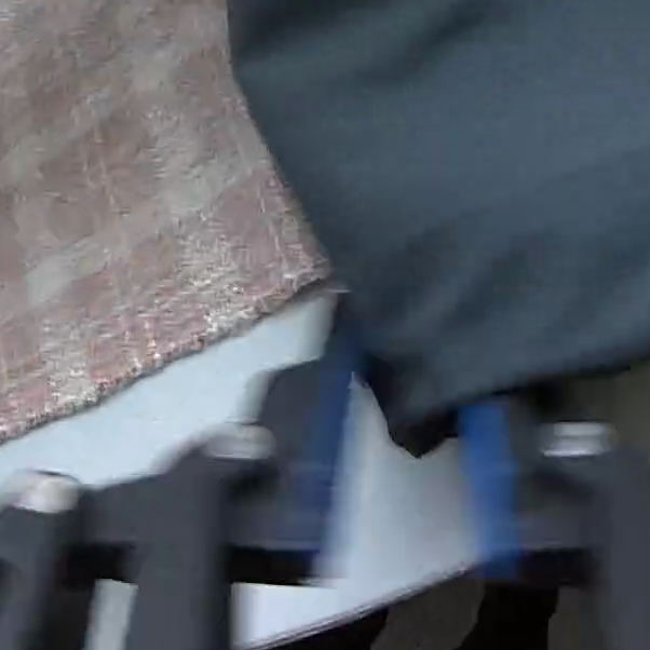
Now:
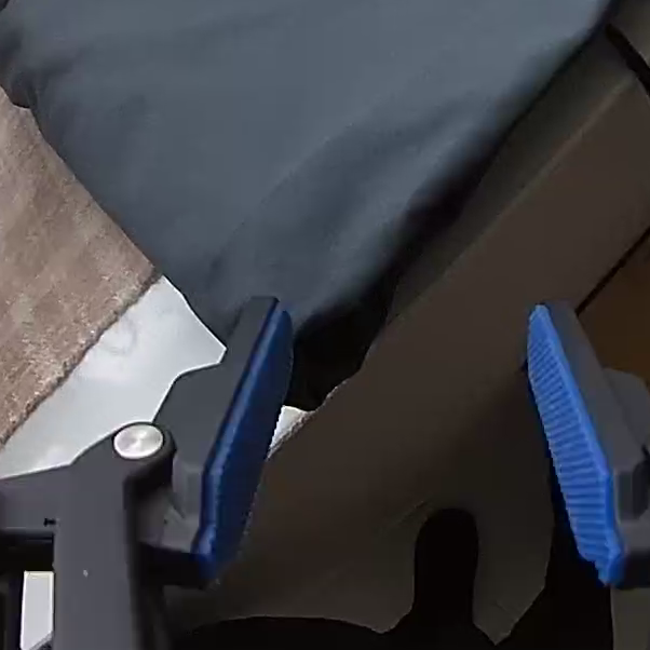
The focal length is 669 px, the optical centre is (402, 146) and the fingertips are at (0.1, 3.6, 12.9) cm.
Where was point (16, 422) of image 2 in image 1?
[5, 435]
